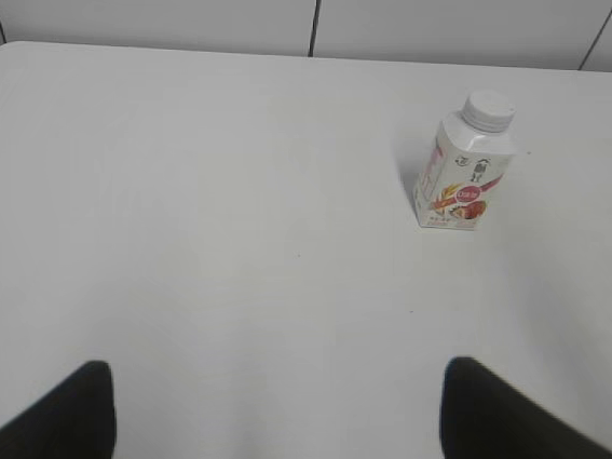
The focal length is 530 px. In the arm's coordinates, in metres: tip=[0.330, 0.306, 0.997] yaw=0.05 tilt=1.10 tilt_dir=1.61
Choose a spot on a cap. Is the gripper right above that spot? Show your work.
Cap: pixel (488, 110)
Going straight down, the gripper lands: below the image
Error right in the image ≈ 0.177 m
Error up in the image ≈ 0.315 m
Image right, in the arm's axes = (cos(yaw), sin(yaw)) = (cos(0.05), sin(0.05)) = (0.999, 0.050)
Image up, in the arm's axes = (-sin(yaw), cos(yaw)) = (-0.050, 0.999)
Move = error right × image right + error up × image up = 0.177 × (0.999, 0.050) + 0.315 × (-0.050, 0.999) = (0.161, 0.324) m
Goal = tip + move = (0.330, 0.306) + (0.161, 0.324) = (0.491, 0.630) m
Distance to move = √(0.161² + 0.324²) = 0.362 m
Lined up (within 0.02 m)? 0.362 ≥ 0.02, so no
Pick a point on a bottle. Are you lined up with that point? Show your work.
Bottle: pixel (474, 151)
Going straight down, the gripper lands: below the image
Error right in the image ≈ 0.171 m
Error up in the image ≈ 0.298 m
Image right, in the arm's axes = (cos(yaw), sin(yaw)) = (cos(0.05), sin(0.05)) = (0.999, 0.050)
Image up, in the arm's axes = (-sin(yaw), cos(yaw)) = (-0.050, 0.999)
Move = error right × image right + error up × image up = 0.171 × (0.999, 0.050) + 0.298 × (-0.050, 0.999) = (0.156, 0.306) m
Goal = tip + move = (0.330, 0.306) + (0.156, 0.306) = (0.486, 0.612) m
Distance to move = √(0.156² + 0.306²) = 0.343 m
Lined up (within 0.02 m)? 0.343 ≥ 0.02, so no
